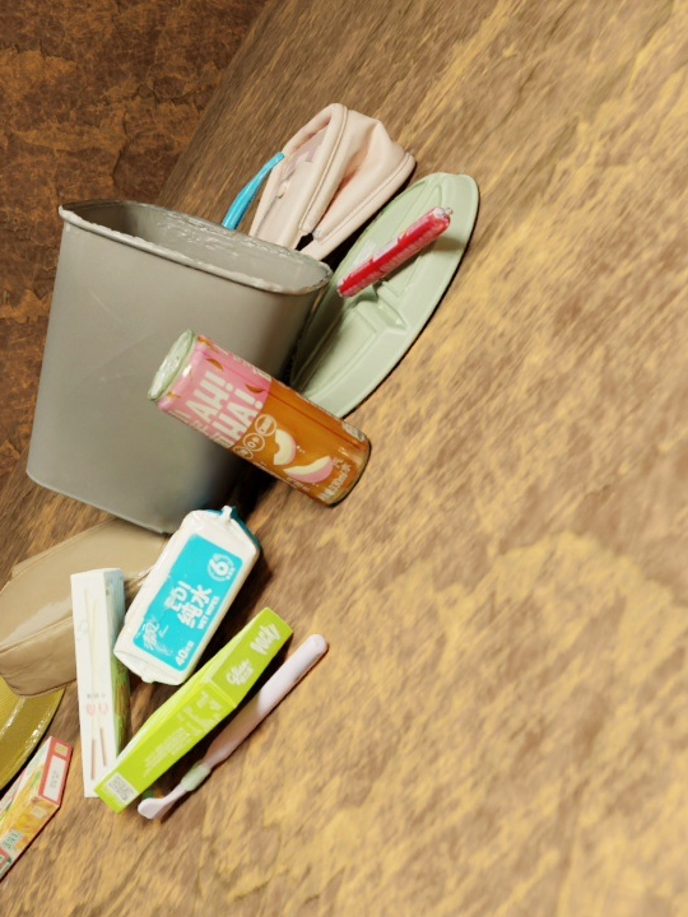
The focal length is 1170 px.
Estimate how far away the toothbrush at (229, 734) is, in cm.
73.1
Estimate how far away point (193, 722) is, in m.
0.749
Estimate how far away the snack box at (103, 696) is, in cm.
85.4
